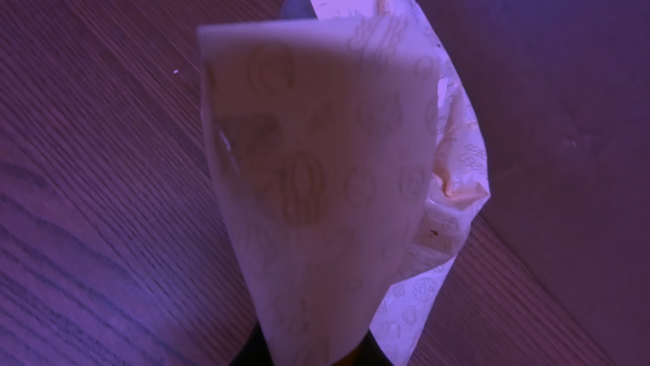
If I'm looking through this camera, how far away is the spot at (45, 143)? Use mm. 226 millimetres
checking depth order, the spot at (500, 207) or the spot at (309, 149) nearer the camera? The spot at (309, 149)
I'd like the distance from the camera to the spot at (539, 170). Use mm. 264 millimetres
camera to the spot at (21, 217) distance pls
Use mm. 210 millimetres
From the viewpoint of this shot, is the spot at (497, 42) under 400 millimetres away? Yes
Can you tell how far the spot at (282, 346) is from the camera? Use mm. 61 millimetres
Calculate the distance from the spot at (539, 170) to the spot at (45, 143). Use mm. 371 millimetres
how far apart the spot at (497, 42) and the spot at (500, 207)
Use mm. 154 millimetres
